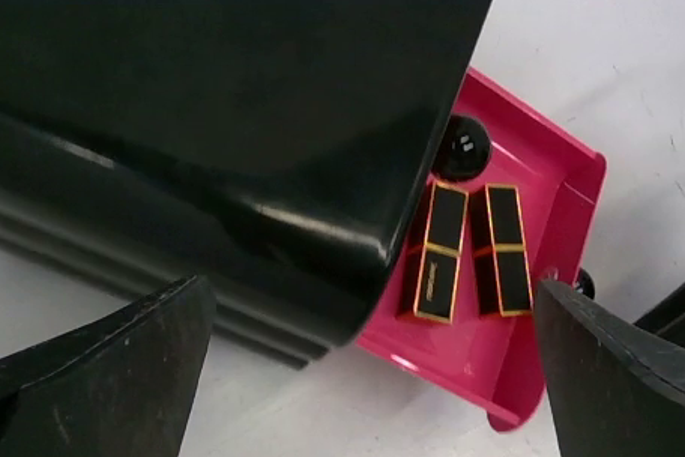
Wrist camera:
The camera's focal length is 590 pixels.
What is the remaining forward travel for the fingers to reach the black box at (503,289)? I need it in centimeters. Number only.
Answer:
9.4
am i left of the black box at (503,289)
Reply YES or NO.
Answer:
YES.
